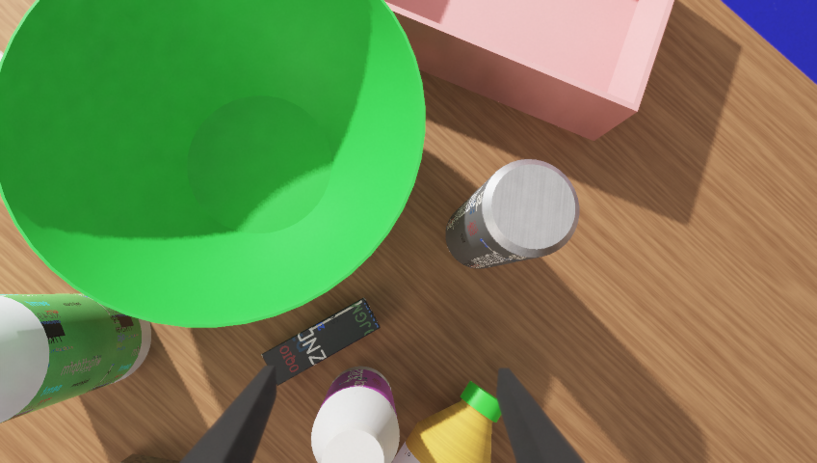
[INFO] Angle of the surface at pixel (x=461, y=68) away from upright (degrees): 0 degrees
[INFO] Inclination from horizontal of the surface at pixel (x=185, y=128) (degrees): 44 degrees
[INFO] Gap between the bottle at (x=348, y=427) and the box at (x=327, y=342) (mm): 16 millimetres
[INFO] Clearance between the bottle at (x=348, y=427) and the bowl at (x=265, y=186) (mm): 56 millimetres
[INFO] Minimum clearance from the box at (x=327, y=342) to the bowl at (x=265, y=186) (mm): 43 millimetres
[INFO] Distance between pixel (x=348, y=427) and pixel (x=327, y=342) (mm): 109 millimetres
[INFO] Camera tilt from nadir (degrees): 8 degrees
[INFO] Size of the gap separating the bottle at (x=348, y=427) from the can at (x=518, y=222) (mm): 104 millimetres
